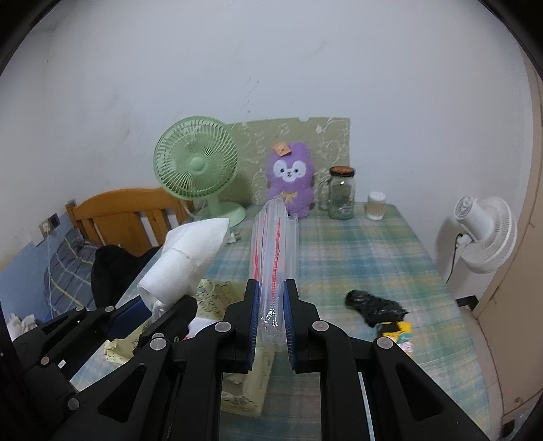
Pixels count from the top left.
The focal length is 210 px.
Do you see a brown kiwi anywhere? no
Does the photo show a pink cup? no
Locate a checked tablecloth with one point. 357,250
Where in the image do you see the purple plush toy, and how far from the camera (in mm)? 290,176, 561 mm
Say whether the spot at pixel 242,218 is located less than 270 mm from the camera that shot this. no
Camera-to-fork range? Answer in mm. not visible
